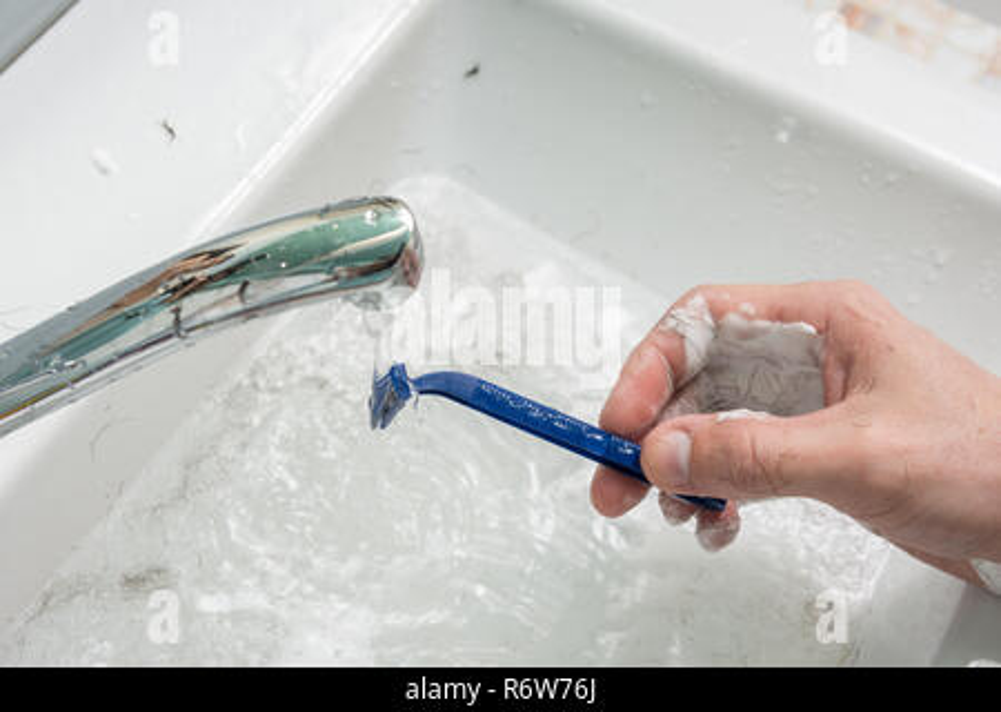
Query: Camera distance of the razor head?
[A] 401 mm
[B] 206 mm
Result: A
Query: I'm trying to tell which is farther from the camera, the spot at pixel (423, 167) or the blue razor.
[A] the blue razor
[B] the spot at pixel (423, 167)
Result: B
Query: Give the depth of the spot at pixel (165, 512) relative to the camera.
[A] 451 mm
[B] 774 mm
[C] 263 mm
Result: A
Query: What is the direct line distance between the blue razor at (517, 417) and the razor head at (388, 394)?
[A] 23 mm
[B] 41 mm
[C] 74 mm
Result: B
Query: How far is the spot at pixel (552, 54) from me, looking through this camera?
[A] 505 mm
[B] 253 mm
Result: A
Query: Find the depth of the spot at pixel (964, 312).
[A] 487 mm
[B] 694 mm
Result: A
Query: Distance of the spot at pixel (423, 167) relative to the spot at pixel (964, 312)?
[A] 107 mm
[B] 52 mm
[C] 219 mm
Result: C
